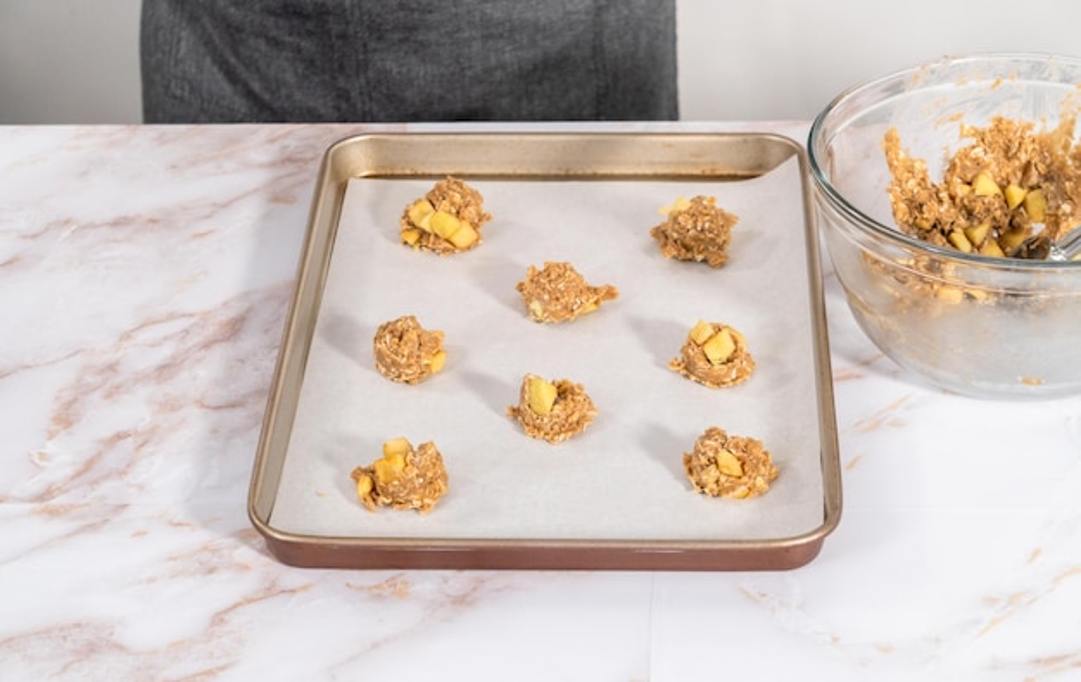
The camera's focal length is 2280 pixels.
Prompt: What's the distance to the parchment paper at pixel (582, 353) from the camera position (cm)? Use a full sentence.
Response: The parchment paper at pixel (582, 353) appears at a camera distance of 138.7 cm.

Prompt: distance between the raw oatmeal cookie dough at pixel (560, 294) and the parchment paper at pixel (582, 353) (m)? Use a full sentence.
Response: The parchment paper at pixel (582, 353) lies at a distance from the raw oatmeal cookie dough at pixel (560, 294) of about 0.038 m.

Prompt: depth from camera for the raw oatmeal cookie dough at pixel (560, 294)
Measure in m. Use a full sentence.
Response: The estimated depth of the raw oatmeal cookie dough at pixel (560, 294) from the camera is 1.389 m.

